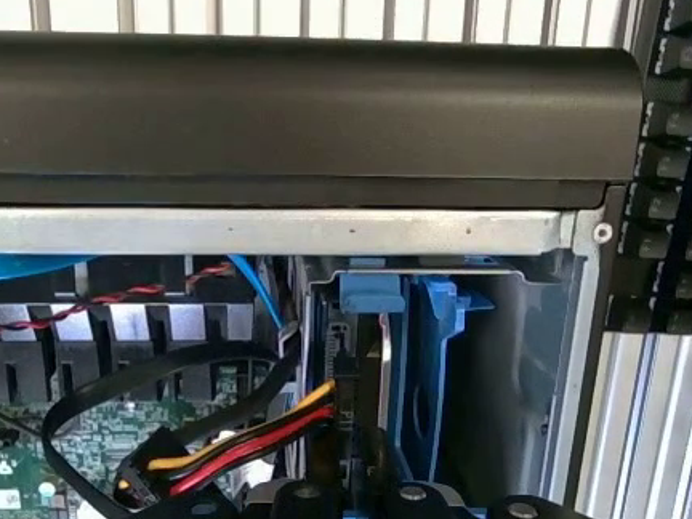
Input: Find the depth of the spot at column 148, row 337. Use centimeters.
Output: 22.5 cm or so.
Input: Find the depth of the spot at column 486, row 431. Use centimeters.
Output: It's roughly 22.9 cm from the lens.
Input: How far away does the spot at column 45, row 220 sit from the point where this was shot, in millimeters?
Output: Roughly 138 mm.
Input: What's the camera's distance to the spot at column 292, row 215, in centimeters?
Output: It's about 14.6 cm away.
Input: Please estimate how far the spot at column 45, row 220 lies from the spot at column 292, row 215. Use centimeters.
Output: It's about 5.6 cm.
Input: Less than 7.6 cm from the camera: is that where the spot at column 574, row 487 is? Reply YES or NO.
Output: NO.
